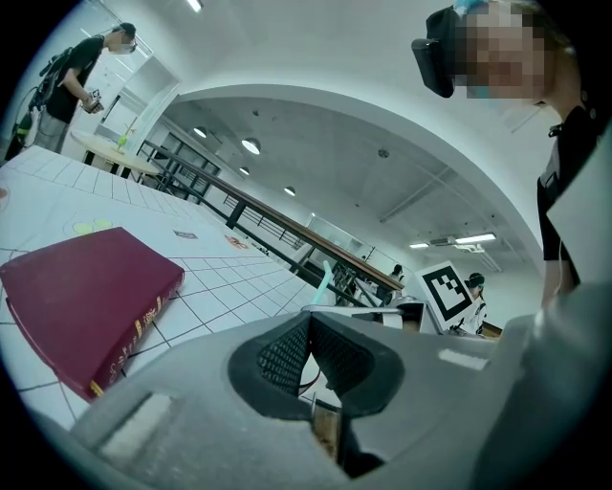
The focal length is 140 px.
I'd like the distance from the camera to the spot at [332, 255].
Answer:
33.7 in
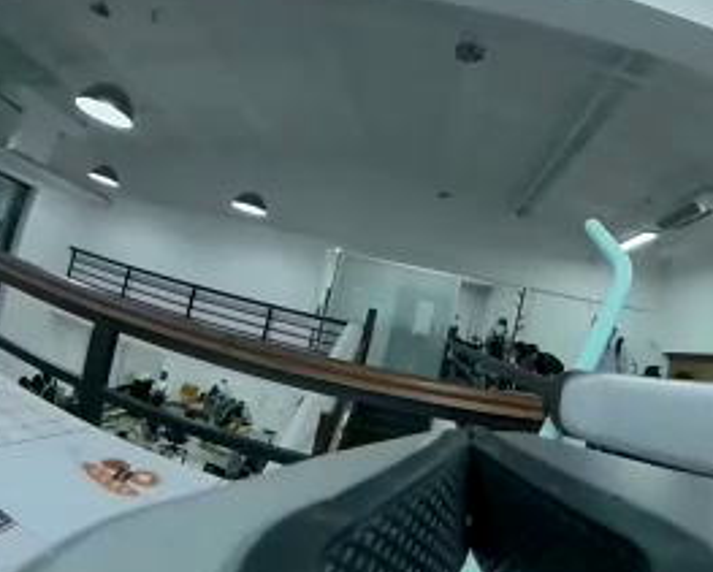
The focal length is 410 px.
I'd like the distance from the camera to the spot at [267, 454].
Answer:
35.4 in
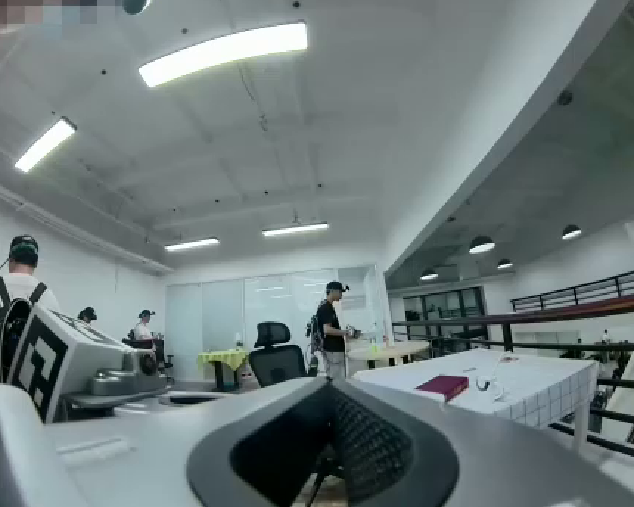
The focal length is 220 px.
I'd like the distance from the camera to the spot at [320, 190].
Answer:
170.4 in
